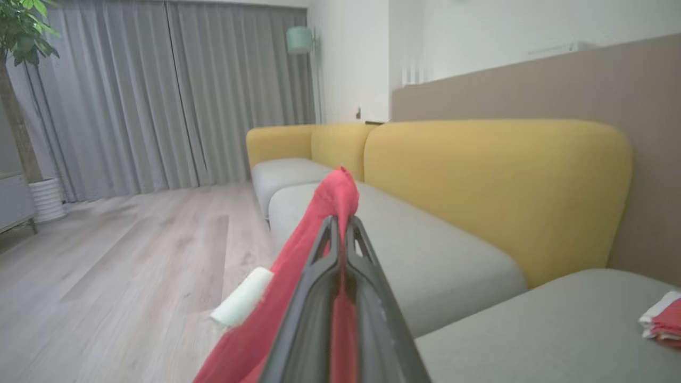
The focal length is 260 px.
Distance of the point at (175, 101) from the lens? About 9.5 feet from the camera.
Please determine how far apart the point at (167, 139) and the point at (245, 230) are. Looks like 6.5 feet.
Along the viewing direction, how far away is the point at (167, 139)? Looks like 9.6 feet.
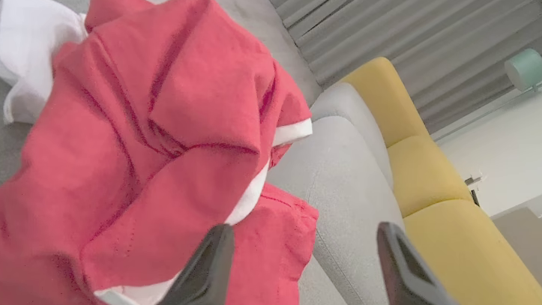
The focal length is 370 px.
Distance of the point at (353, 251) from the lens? About 2.2 feet from the camera.
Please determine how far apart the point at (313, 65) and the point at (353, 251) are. Looks like 10.3 feet.
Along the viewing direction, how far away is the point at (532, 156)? Looks like 6.8 feet.
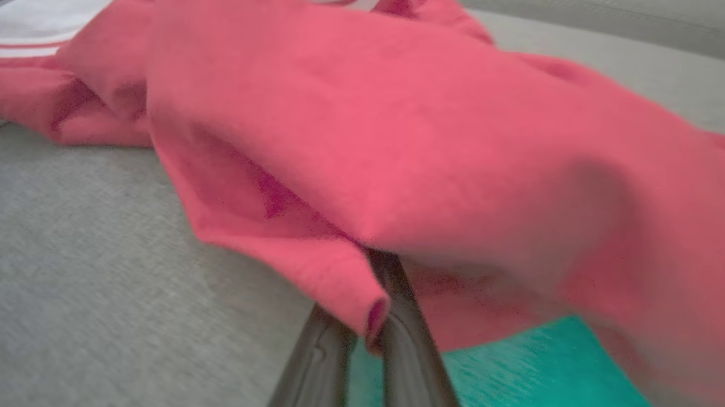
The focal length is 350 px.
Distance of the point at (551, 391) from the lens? About 0.3 feet from the camera.
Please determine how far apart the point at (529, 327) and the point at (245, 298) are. Looks like 0.3 feet.
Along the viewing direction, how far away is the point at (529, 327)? Looks like 0.3 feet.
